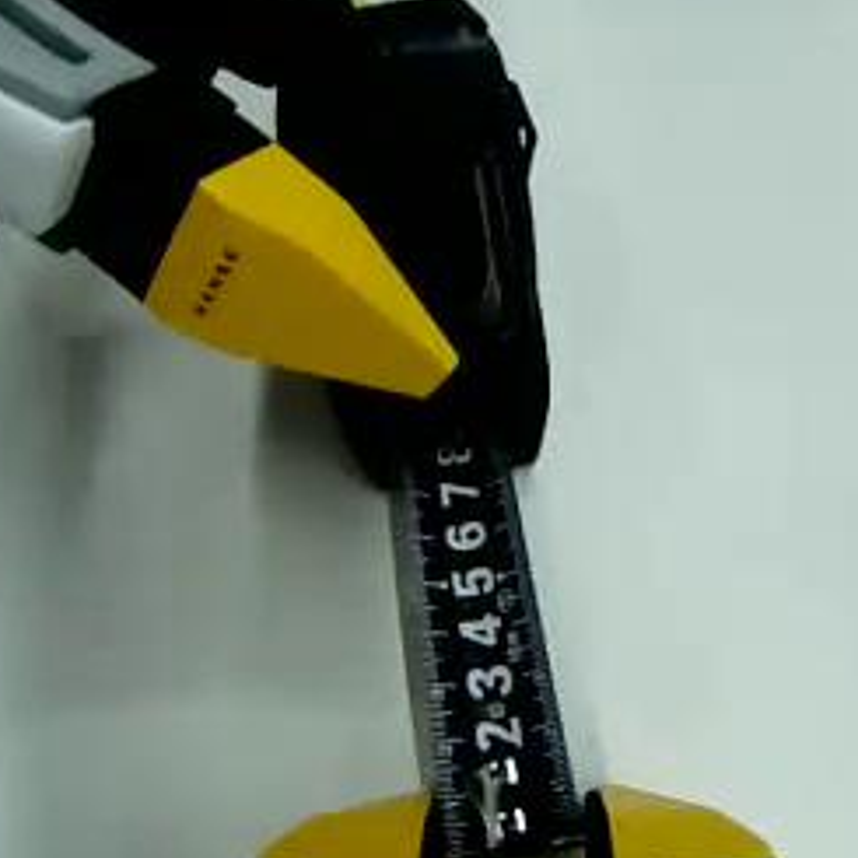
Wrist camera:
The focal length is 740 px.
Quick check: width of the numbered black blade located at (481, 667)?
Somewhere near 2.3 cm.

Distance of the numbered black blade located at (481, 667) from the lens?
The camera is 12.3 cm from the numbered black blade located at (481, 667).

